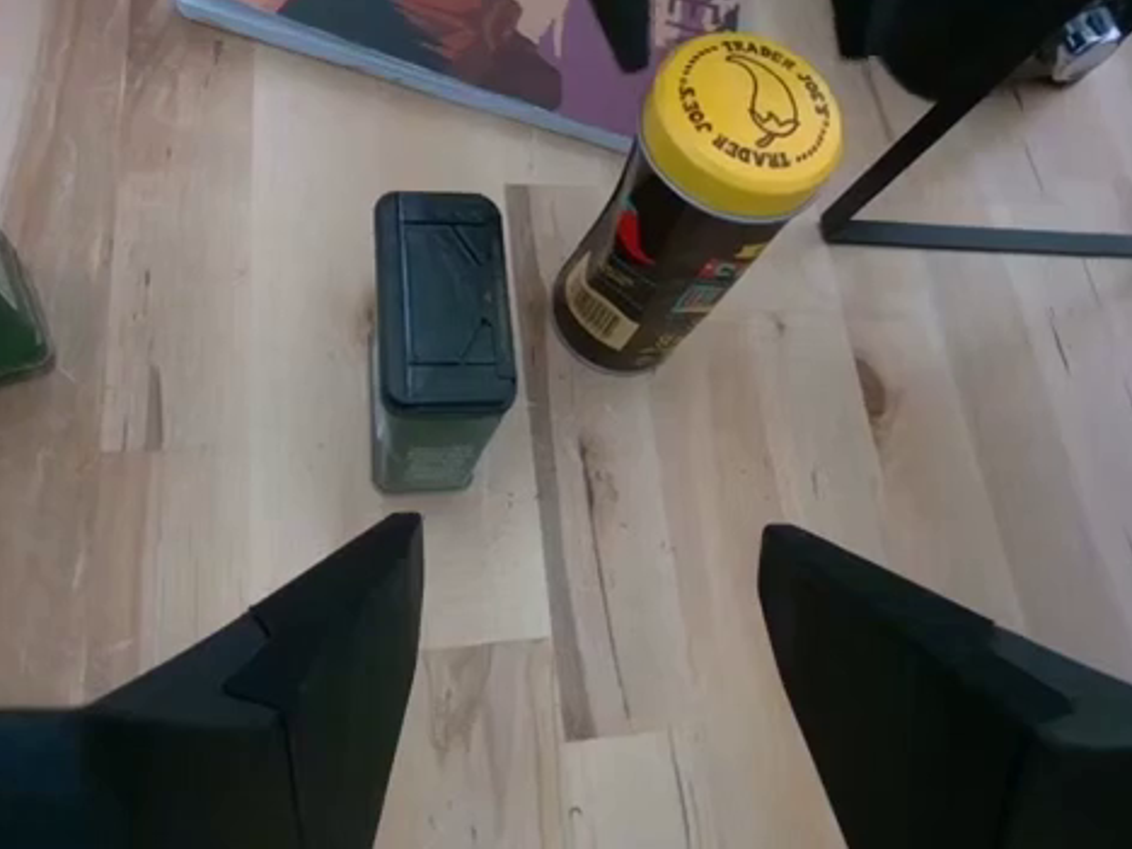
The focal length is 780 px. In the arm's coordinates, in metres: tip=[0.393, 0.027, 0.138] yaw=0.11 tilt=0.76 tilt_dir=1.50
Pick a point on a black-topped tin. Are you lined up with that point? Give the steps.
Black-topped tin: pixel (436, 337)
Spot straight below the gripper: (480, 654)
Offset right in the picture ≈ -0.022 m
Offset up in the picture ≈ 0.062 m
Picture right, in the arm's axes = (cos(yaw), sin(yaw)) = (cos(0.11), sin(0.11)) = (0.994, 0.110)
Picture up, in the arm's axes = (-sin(yaw), cos(yaw)) = (-0.110, 0.994)
Move = offset right * picture right + offset up * picture up = -0.022 * (0.994, 0.110) + 0.062 * (-0.110, 0.994) = (-0.029, 0.059) m
Goal = tip + move = (0.393, 0.027) + (-0.029, 0.059) = (0.364, 0.086) m
Distance to move = sqrt((-0.029)^2 + 0.059^2) = 0.066 m
Lined up (within 0.02 m)? 0.066 >= 0.02, so no
